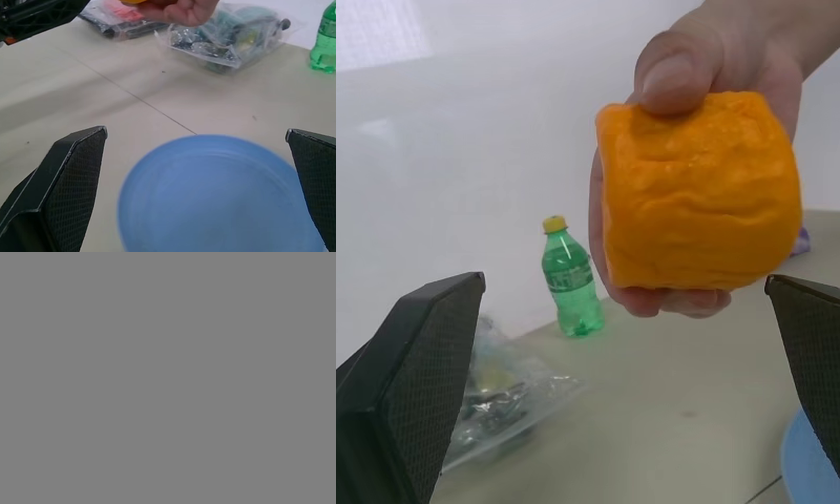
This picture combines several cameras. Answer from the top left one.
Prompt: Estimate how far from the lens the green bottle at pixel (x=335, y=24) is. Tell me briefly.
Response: Close to 0.457 metres.

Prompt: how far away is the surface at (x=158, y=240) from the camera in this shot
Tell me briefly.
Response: The camera is 0.249 metres from the surface at (x=158, y=240).

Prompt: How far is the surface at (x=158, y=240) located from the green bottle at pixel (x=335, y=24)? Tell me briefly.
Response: It comes to 0.463 metres.

